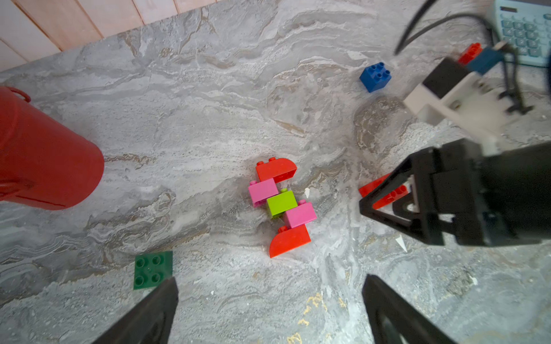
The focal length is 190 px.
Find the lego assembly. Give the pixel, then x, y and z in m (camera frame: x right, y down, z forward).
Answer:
[281, 205], at (0.012, 0.031, 0.219)

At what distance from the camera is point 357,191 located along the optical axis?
26.2 centimetres

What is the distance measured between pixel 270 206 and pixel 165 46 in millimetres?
312

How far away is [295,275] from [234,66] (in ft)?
0.997

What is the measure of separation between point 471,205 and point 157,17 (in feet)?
1.547

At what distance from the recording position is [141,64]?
0.308m

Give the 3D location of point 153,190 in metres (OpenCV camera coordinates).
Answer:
(-0.149, 0.017, 0.248)

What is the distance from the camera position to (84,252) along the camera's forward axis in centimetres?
22.2

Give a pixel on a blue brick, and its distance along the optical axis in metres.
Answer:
(375, 76), 0.298 metres

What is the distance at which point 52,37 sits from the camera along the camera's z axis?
0.286 meters

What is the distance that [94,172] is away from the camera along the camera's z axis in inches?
9.45

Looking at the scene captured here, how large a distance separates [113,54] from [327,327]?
18.69 inches

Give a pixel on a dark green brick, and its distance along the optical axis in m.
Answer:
[153,269], 0.201 m

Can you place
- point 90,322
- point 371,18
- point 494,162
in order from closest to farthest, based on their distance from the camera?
point 494,162, point 90,322, point 371,18

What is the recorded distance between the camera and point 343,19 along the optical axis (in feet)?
1.200

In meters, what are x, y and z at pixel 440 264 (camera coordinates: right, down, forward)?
(0.212, 0.102, 0.238)

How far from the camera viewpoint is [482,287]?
9.18 inches

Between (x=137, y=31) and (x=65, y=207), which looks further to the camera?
(x=137, y=31)

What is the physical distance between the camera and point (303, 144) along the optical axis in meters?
0.280

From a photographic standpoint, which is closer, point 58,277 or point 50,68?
point 58,277
